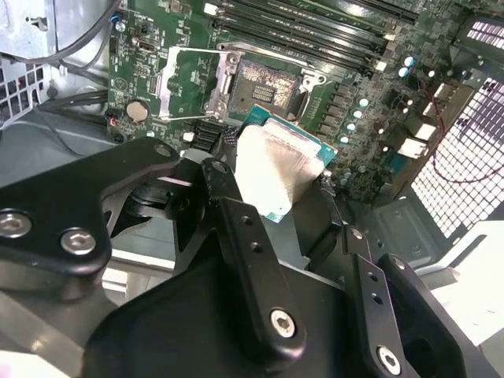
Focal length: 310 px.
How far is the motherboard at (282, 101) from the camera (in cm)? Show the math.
Physical size ≈ 31.9 cm
Edge pixels: (109, 101), (450, 101)
Size in pixels = 450 - 109 = 341 px
Depth = focal length × physical size / size in pixels = 310 × 31.9 / 341 = 29.0 cm
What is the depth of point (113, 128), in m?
0.318
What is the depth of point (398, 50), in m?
0.270
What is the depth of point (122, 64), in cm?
28.3
